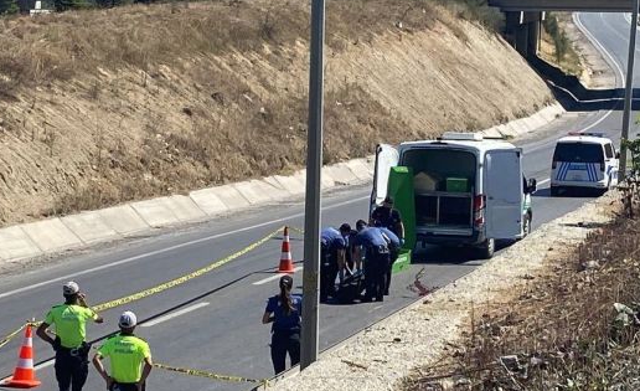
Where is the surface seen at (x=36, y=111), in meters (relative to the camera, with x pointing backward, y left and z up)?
(-34.26, 7.22, 2.15)

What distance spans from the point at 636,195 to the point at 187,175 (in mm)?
12934

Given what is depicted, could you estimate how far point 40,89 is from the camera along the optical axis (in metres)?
35.7

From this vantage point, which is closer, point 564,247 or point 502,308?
point 502,308

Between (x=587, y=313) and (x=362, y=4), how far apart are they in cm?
5274

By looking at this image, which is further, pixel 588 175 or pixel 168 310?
pixel 588 175

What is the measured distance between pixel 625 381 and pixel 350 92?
41.8 meters

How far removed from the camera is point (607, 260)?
18308 millimetres

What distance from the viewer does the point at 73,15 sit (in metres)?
46.5

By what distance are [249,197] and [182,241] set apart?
25.6 ft

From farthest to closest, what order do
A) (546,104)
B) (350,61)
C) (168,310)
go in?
(546,104)
(350,61)
(168,310)

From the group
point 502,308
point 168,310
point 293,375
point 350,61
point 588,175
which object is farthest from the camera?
point 350,61

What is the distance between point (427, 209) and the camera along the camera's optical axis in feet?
83.7

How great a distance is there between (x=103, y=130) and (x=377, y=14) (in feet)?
97.6

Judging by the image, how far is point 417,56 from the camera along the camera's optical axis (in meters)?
61.3

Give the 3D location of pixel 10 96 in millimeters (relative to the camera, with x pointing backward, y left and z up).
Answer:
(-34021, 7825, 2509)

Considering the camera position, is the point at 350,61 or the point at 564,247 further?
the point at 350,61

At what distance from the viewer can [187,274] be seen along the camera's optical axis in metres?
24.0

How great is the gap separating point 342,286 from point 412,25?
44.9 metres

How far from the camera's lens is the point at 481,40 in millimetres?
70517

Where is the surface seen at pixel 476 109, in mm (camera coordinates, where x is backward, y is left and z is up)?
(-59582, -6968, 3800)

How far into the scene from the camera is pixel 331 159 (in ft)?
142

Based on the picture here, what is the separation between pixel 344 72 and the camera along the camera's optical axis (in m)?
53.4
